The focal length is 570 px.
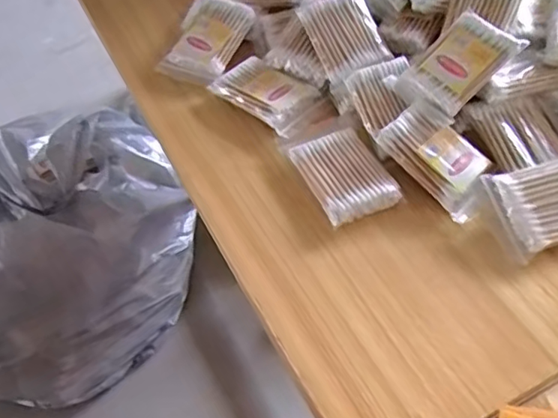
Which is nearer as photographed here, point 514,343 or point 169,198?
point 514,343

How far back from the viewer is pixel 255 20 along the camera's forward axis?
52.7 cm

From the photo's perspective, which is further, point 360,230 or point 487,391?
point 360,230

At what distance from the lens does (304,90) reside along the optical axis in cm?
48.0

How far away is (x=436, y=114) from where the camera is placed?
1.381 ft

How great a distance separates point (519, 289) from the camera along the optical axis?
14.63 inches

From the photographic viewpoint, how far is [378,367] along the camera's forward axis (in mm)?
341

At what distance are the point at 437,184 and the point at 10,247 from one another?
582 mm

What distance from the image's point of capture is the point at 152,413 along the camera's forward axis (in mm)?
884

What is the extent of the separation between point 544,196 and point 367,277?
134 millimetres

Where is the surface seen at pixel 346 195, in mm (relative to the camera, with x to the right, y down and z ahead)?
(47, -10, 400)

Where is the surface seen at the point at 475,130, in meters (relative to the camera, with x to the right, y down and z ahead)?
(0.150, -0.060, 0.433)

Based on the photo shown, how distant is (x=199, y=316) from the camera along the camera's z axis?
94.0 cm

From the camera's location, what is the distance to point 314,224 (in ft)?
1.313

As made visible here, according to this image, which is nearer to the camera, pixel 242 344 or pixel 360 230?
pixel 360 230

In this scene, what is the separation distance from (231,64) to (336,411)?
0.320 m

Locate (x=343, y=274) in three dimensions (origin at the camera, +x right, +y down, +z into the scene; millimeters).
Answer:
(43, 44, 377)

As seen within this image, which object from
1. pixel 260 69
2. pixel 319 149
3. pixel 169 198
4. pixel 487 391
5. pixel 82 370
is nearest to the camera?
pixel 487 391

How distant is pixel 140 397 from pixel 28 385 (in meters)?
0.169

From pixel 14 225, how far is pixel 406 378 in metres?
0.597

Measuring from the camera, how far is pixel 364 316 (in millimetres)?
360

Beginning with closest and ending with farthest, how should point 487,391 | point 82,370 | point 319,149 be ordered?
point 487,391, point 319,149, point 82,370

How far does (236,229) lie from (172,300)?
545mm
